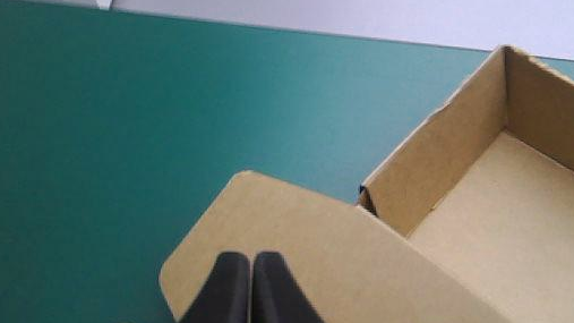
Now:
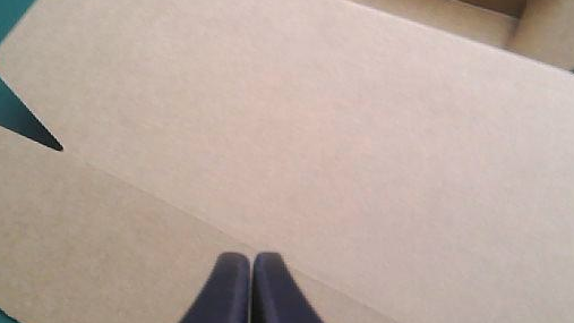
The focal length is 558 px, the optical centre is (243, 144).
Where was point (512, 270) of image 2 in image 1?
out of view
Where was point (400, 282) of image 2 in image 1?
out of view
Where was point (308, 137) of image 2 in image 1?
out of view
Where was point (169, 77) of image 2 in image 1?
out of view
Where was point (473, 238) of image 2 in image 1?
out of view
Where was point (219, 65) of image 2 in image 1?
out of view
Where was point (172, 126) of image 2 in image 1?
out of view
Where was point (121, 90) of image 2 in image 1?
out of view
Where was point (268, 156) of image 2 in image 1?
out of view
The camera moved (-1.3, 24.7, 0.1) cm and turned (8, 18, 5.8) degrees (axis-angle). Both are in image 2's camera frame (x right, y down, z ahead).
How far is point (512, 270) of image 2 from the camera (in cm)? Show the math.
In image 1: out of view, so can't triangulate
Estimated depth ≈ 30.1 cm
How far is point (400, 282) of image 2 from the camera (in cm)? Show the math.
In image 1: out of view, so can't triangulate
Estimated depth ≈ 30.6 cm
